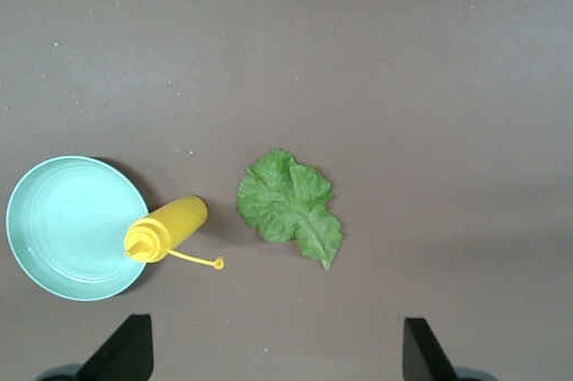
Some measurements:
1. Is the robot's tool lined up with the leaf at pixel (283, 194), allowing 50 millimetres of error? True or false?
True
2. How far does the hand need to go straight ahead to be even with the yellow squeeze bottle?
It's 262 millimetres.
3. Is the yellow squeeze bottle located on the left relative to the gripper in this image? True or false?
True
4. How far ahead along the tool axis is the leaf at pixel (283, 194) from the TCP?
Estimated 393 millimetres.
